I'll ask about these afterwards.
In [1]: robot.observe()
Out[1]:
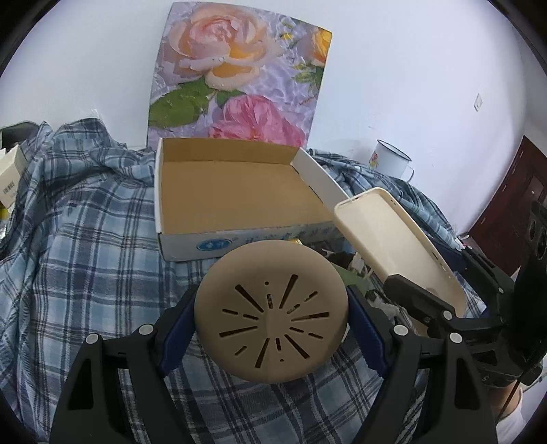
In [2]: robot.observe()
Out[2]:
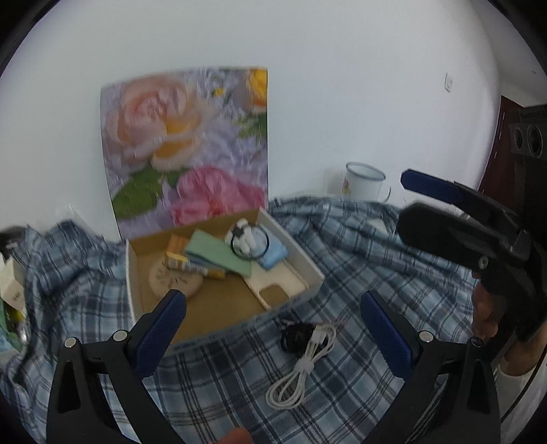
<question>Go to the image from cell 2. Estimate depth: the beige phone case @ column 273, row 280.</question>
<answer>29.5 cm.</answer>
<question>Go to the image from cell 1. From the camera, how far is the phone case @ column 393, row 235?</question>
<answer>15.1 cm.</answer>
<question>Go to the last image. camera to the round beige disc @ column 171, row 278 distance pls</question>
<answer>25.5 cm.</answer>
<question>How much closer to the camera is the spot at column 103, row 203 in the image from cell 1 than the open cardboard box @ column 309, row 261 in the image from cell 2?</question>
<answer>10.1 cm.</answer>
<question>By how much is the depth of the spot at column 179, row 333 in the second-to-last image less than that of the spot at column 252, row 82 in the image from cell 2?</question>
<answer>21.8 cm.</answer>
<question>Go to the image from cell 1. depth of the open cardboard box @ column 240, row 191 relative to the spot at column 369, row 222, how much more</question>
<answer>11.8 cm.</answer>
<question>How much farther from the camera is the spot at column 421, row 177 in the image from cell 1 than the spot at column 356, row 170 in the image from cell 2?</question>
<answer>24.1 cm.</answer>
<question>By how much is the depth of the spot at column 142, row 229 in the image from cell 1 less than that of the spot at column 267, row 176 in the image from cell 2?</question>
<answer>18.5 cm.</answer>
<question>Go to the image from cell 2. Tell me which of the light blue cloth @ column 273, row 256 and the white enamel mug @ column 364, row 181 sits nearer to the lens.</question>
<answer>The light blue cloth.</answer>
